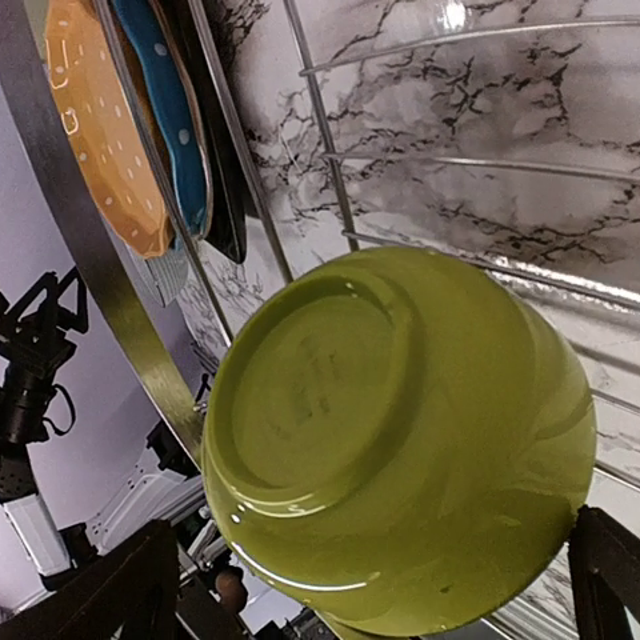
Determine whether the gripper fingers lie to the left or right of the blue plate at pixel <180, 116> in image coordinates.
right
Direction check: does moving the blue plate at pixel <180, 116> to the lime green bowl at pixel <399, 443> mean going left or right in the image?
right
If the goal is to widen the gap to the blue plate at pixel <180, 116>, should the gripper travel up or down in the image?
down
Would a robot that picked up the blue plate at pixel <180, 116> and carried it to the lime green bowl at pixel <399, 443> need to move it farther from the camera or closer to the camera?
closer
